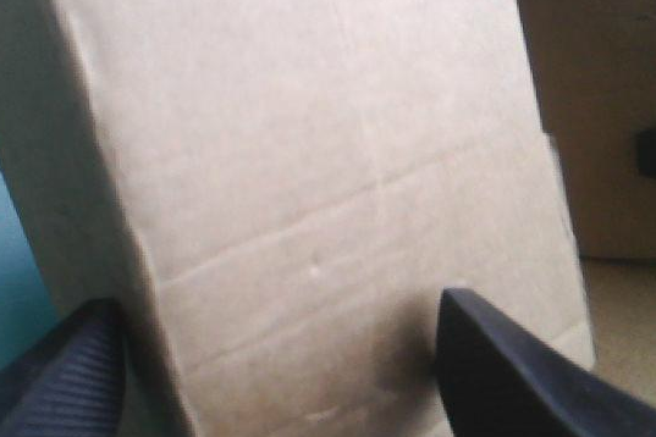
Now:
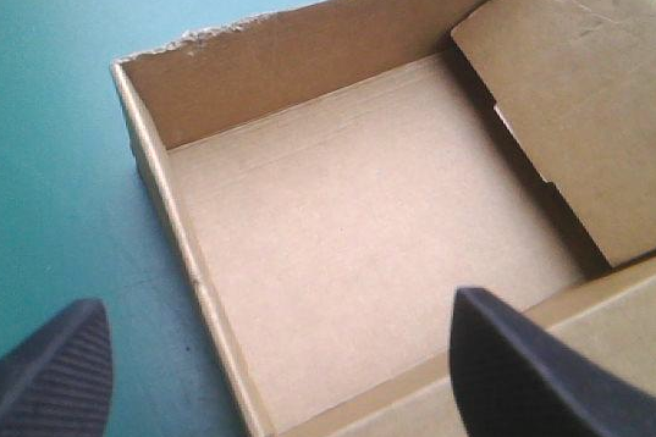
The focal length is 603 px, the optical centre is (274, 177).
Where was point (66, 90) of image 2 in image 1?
out of view
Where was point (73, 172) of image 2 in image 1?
out of view
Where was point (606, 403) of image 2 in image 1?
on the gripper
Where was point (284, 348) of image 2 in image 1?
hidden
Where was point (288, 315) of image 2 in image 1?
hidden
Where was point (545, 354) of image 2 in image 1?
on the gripper
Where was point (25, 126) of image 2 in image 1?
out of view
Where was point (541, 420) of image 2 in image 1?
on the gripper
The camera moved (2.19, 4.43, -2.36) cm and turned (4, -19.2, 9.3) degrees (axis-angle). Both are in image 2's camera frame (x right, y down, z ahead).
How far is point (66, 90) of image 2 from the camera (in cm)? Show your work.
Same point in image 1: out of view, so can't triangulate
Estimated depth ≈ 40.7 cm
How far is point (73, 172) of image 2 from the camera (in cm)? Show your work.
Same point in image 1: out of view, so can't triangulate
Estimated depth ≈ 38.2 cm
